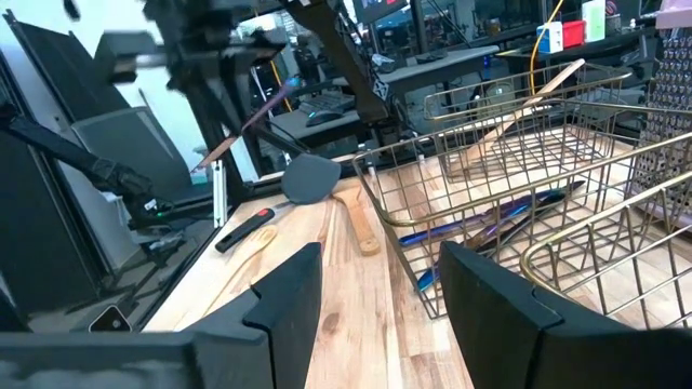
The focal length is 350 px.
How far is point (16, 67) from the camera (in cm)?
203.9
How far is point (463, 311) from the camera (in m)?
0.09
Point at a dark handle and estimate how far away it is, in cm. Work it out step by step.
Position in the image: (263, 216)
Opposite edges: (217, 248), (272, 210)
Apparent size = √((272 - 217)² + (248 - 210)²) = 67 px
Real size ≈ 11.5 cm
Distance from the camera = focal length × real size / apparent size = 350 × 11.5 / 67 = 60.1 cm
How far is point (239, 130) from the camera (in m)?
0.34
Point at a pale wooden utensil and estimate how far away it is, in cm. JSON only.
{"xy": [474, 152], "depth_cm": 64.9}
